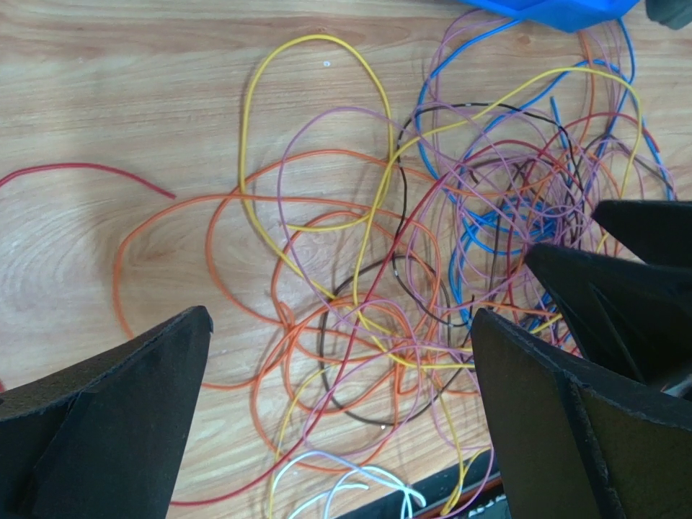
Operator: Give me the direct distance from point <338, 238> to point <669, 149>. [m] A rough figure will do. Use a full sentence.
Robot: The estimated distance from point <669, 149> to point <338, 238> is 0.28 m.
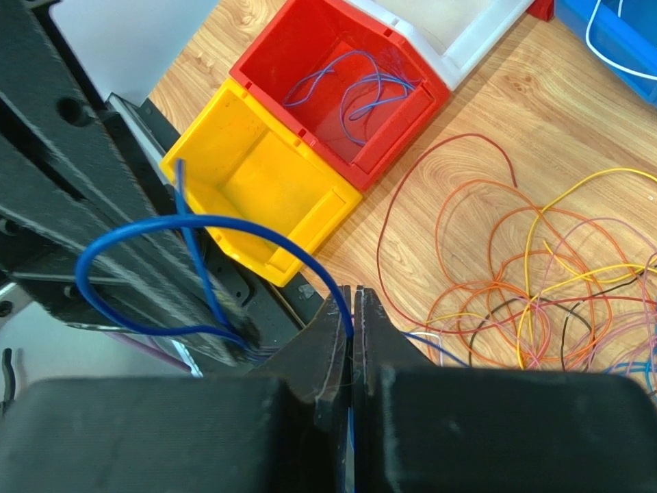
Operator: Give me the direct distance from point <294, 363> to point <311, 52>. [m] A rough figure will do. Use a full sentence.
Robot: The estimated distance from point <311, 52> to point <294, 363> is 0.46 m.
